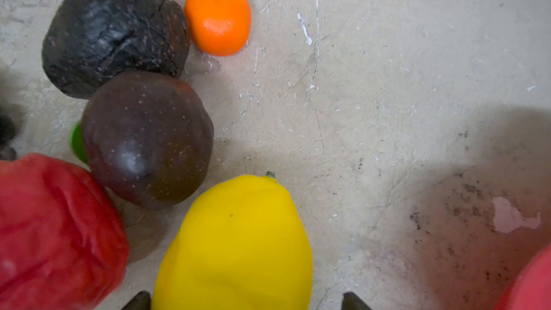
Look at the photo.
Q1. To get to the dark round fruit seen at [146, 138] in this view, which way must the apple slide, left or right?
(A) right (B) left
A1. (A)

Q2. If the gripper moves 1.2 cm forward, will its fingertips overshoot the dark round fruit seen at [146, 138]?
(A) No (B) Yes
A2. (A)

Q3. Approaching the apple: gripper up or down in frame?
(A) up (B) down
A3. (A)

